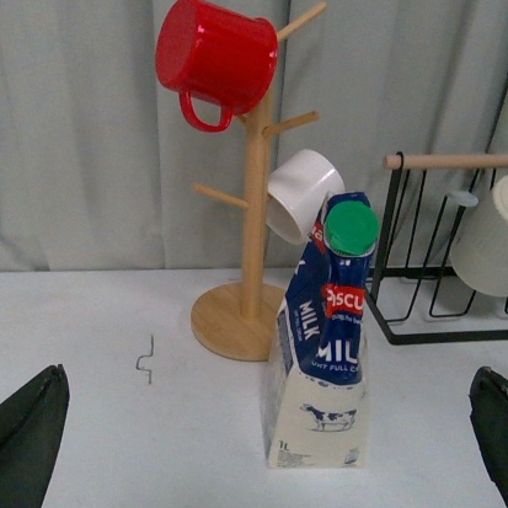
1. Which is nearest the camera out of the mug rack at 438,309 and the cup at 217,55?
The cup
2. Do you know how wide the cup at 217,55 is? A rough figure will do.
9 centimeters
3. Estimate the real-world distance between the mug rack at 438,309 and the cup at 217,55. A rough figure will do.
37 centimeters
